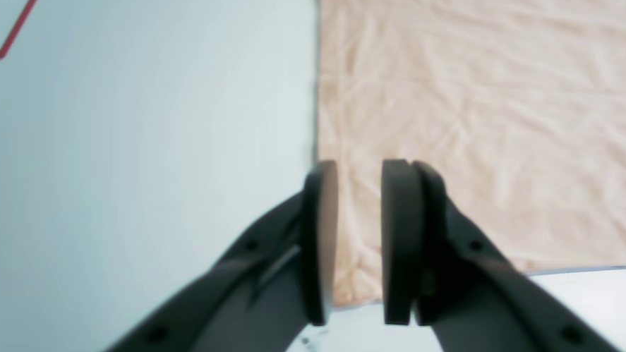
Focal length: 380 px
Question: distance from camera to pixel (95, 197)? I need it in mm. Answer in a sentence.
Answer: The camera depth at pixel (95, 197) is 318mm.

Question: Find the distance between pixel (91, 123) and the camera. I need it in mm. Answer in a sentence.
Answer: The z-distance from the camera to pixel (91, 123) is 358mm.

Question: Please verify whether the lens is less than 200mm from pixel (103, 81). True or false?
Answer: false

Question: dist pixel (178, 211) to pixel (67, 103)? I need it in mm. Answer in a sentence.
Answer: Taking depth into account, pixel (178, 211) and pixel (67, 103) are 163mm apart.

